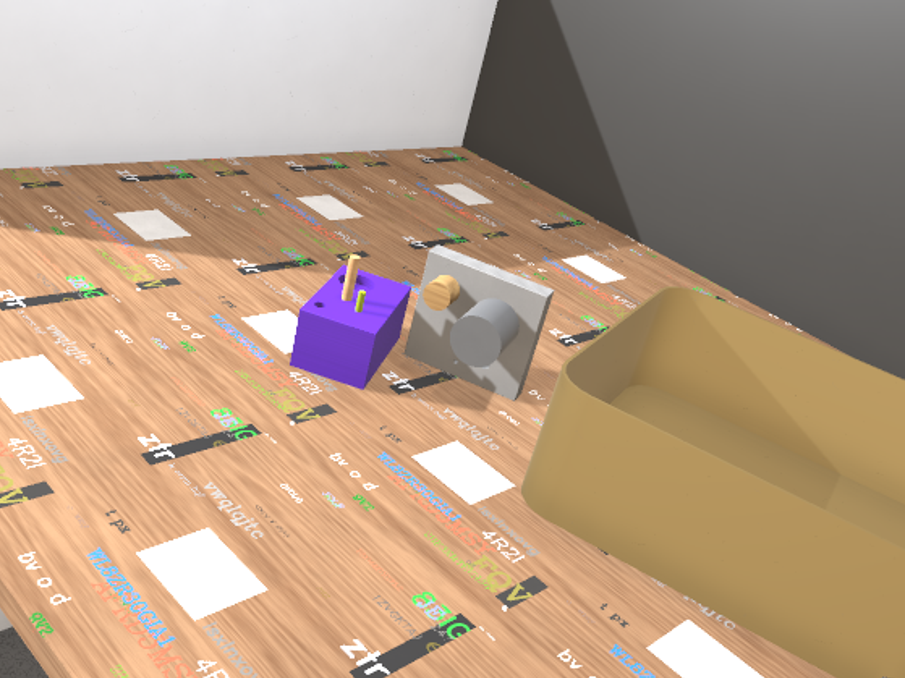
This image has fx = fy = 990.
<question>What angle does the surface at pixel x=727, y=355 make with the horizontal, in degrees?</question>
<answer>90°</answer>
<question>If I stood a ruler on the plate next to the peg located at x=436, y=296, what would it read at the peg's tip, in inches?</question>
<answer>1.0 inches</answer>
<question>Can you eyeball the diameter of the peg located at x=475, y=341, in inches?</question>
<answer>2.1 inches</answer>
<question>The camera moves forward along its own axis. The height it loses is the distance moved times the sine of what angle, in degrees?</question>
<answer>26°</answer>
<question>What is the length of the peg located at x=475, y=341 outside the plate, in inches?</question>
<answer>2.1 inches</answer>
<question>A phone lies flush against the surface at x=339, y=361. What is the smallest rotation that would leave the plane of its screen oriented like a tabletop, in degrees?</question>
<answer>90°</answer>
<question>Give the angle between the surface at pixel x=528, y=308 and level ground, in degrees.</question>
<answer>90°</answer>
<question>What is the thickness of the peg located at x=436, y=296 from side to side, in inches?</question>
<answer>1.2 inches</answer>
